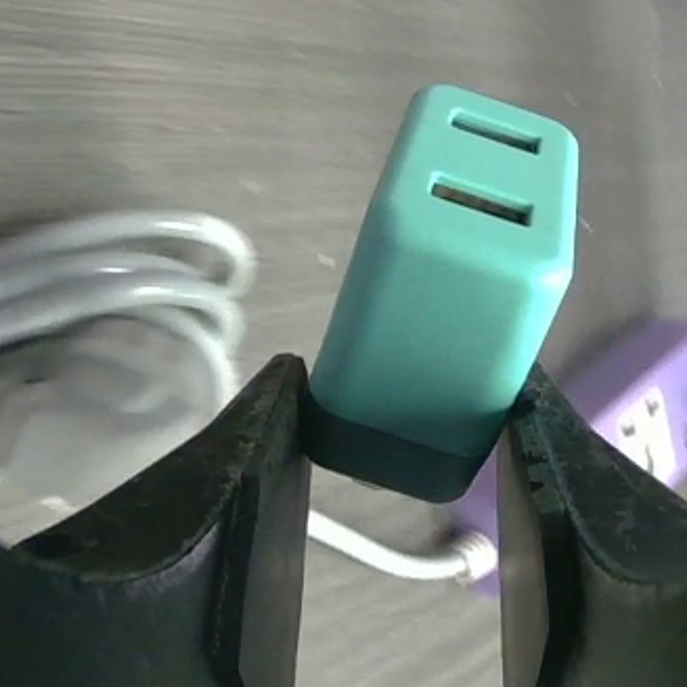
The distance from the teal USB plug located at (457,277) to the purple power strip located at (648,392) is 25.9cm.
The physical width of the teal USB plug located at (457,277) comes out to 2.4cm.
The longest measurement of the teal USB plug located at (457,277) is around 5.5cm.
